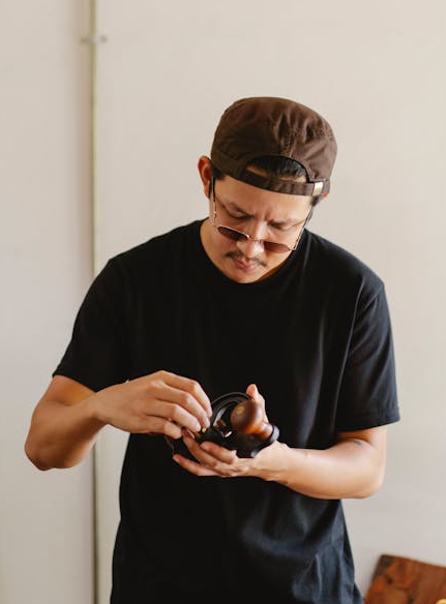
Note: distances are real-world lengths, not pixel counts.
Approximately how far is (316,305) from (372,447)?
31 cm

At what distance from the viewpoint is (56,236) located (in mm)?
2480

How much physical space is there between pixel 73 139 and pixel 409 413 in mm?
1324

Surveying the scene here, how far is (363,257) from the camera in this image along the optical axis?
2.40 meters

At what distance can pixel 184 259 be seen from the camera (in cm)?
166

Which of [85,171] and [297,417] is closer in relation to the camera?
[297,417]

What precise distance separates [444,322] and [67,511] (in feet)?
4.45

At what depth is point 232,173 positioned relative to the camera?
140cm

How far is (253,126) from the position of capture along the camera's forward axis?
1389 mm

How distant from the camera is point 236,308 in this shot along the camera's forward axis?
160 centimetres

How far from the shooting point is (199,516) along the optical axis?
157 cm

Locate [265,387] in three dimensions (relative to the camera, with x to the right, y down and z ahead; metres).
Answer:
(0.08, 0.17, 1.59)

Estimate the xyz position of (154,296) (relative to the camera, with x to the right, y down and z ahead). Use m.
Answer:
(-0.14, -0.01, 1.63)

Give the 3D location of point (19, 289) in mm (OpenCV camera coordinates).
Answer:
(-636, -40, 2495)

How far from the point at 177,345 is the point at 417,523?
51.6 inches

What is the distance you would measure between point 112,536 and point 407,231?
4.49 ft

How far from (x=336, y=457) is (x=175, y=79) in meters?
1.31

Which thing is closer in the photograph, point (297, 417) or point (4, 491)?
point (297, 417)

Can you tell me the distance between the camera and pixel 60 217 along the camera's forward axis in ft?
8.10

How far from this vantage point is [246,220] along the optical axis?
1.44m
